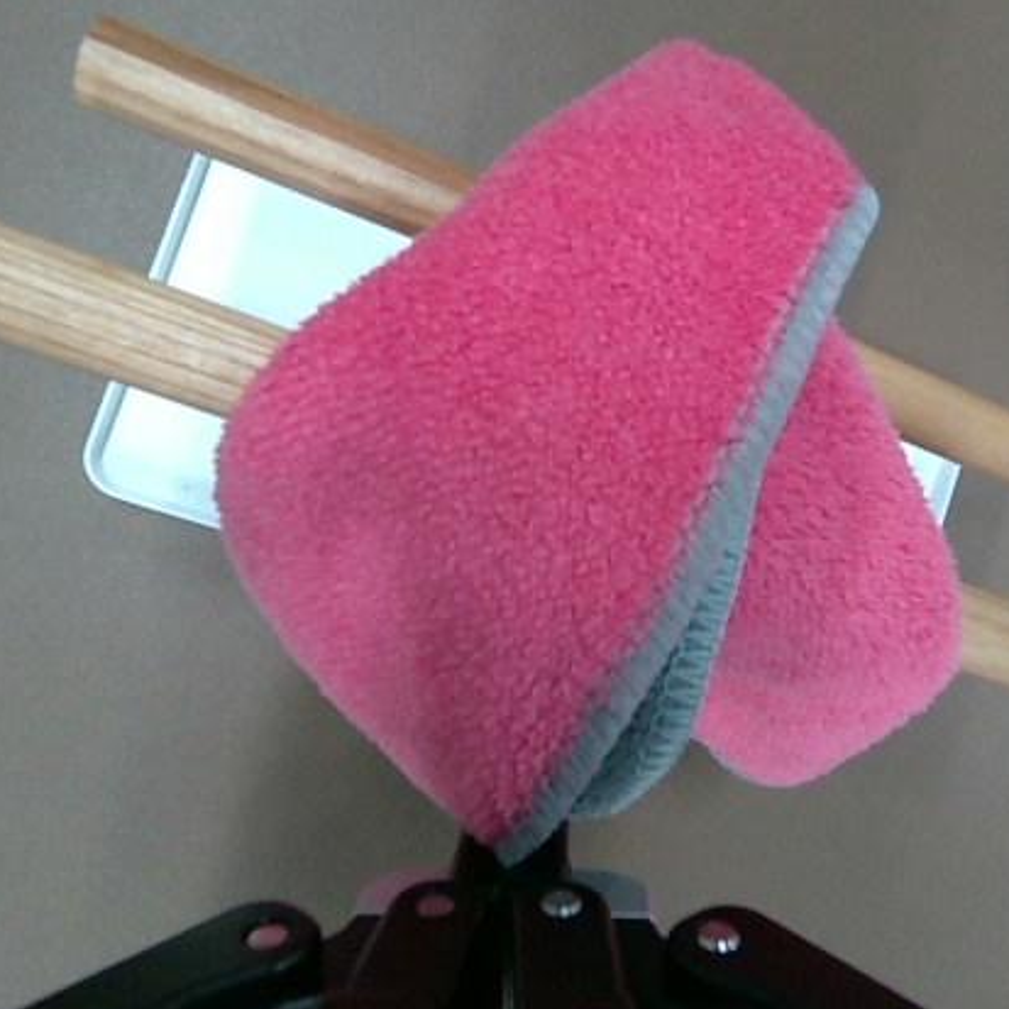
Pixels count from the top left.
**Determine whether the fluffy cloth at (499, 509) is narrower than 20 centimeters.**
Yes

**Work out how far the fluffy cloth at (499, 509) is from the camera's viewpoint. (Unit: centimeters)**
About 12.3 centimeters

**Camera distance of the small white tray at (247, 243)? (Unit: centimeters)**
About 25.0 centimeters

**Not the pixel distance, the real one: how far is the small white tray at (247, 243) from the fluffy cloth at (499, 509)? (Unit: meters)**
About 0.162 meters

